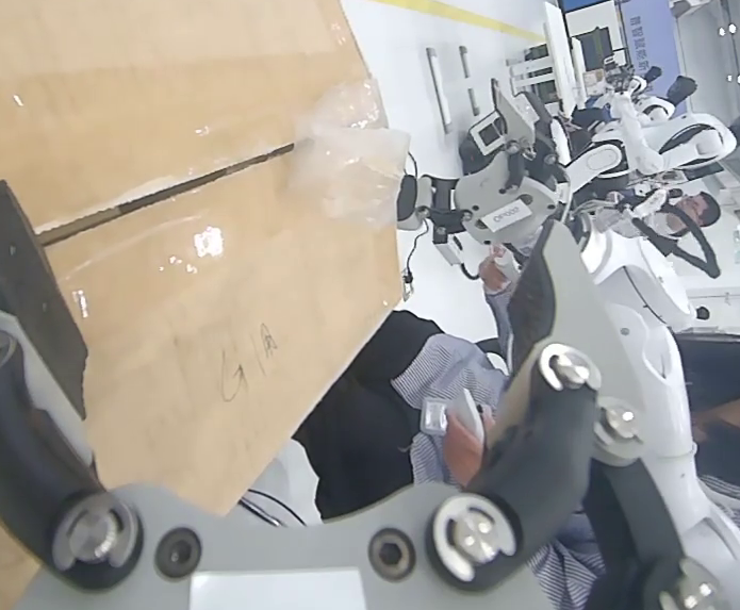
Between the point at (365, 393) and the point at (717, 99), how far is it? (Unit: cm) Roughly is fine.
about 768 cm
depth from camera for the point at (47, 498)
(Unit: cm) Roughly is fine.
about 7 cm
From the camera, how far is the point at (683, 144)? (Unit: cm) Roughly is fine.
about 274 cm
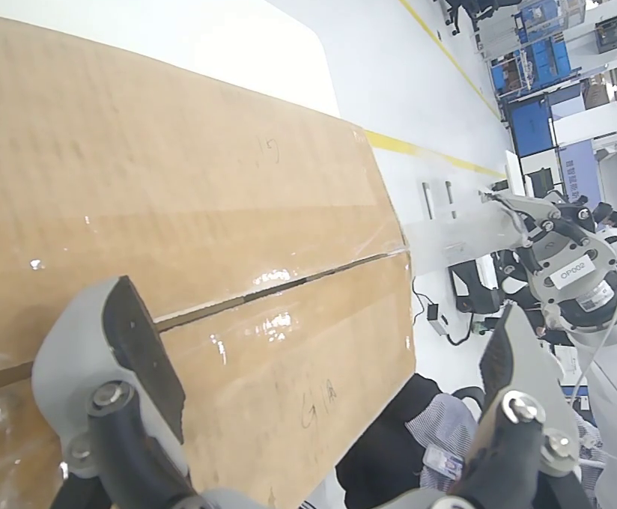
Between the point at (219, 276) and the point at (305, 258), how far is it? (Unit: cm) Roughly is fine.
about 7 cm
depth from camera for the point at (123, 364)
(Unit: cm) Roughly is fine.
about 8 cm
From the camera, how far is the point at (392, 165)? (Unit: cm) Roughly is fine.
about 254 cm
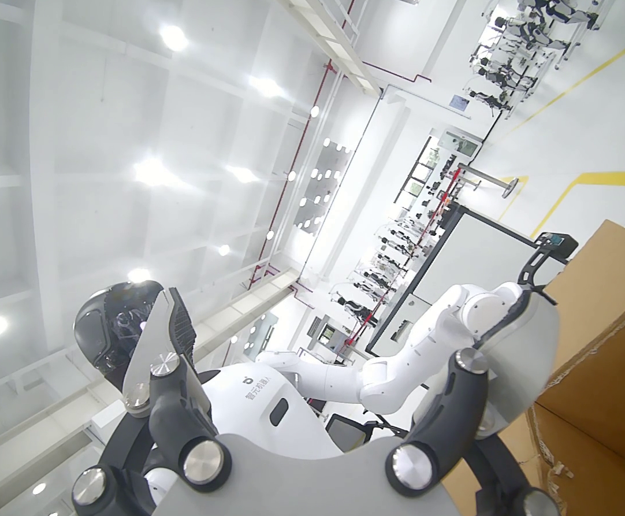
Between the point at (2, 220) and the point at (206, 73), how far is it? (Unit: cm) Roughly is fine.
about 258 cm
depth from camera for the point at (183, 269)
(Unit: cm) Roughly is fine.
about 428 cm
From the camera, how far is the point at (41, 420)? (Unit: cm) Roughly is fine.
about 279 cm
